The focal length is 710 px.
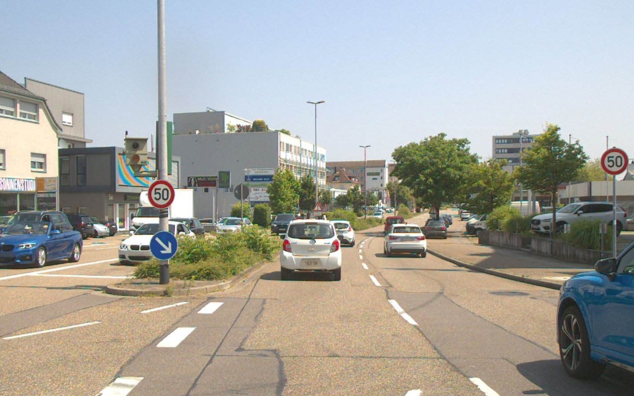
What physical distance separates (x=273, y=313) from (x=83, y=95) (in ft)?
221

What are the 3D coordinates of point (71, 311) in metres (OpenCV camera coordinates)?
(-4.04, 1.78, 11.67)

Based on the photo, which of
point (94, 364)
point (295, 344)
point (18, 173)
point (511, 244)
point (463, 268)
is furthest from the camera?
point (18, 173)

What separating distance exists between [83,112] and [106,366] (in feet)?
232

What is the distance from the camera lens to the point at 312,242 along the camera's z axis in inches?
708

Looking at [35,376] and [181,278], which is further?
[181,278]

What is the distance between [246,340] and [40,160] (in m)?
48.2

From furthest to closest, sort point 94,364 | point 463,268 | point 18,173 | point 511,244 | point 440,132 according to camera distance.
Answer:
point 440,132 > point 18,173 > point 511,244 > point 463,268 > point 94,364

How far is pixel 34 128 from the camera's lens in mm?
52130

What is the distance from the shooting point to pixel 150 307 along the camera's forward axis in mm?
12303

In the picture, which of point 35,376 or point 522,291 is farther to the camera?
point 522,291

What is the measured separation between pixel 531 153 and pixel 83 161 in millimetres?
50839

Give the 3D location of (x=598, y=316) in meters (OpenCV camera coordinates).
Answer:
(2.70, 1.09, 6.91)

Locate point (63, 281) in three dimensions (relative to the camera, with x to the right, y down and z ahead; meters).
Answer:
(-6.17, 1.93, 17.24)

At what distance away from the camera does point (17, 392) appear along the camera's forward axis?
20.4 ft

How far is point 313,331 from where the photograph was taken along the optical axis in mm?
10234

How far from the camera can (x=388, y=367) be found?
7.70 m

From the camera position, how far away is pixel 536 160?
3058 cm

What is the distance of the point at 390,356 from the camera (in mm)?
8262

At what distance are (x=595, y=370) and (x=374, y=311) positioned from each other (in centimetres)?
567

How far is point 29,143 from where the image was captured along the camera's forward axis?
51.5 metres

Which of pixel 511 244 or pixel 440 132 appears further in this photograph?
pixel 440 132

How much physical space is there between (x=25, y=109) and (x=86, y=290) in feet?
133
